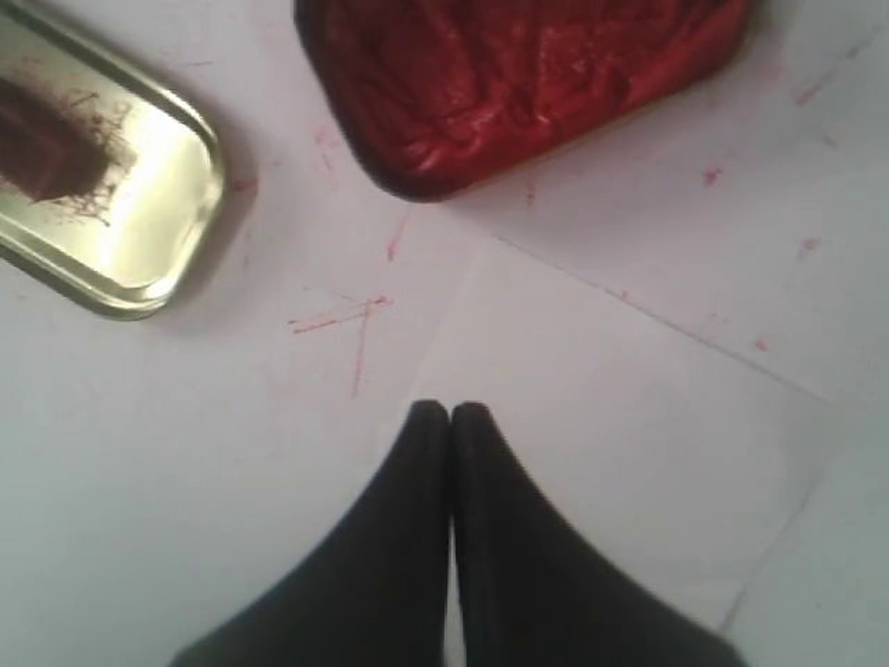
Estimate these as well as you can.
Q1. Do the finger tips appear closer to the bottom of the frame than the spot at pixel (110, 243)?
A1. Yes.

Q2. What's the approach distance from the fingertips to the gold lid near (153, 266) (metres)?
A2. 0.140 m from the fingertips.

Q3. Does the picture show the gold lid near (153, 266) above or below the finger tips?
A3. The gold lid near (153, 266) appears above the finger tips in the picture.

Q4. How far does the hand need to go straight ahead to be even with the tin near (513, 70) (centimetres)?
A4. About 13.2 cm, forward only.

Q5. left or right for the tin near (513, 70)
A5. Easy: right.

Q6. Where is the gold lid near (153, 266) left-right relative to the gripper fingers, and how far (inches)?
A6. 4.1 in to the left, roughly.

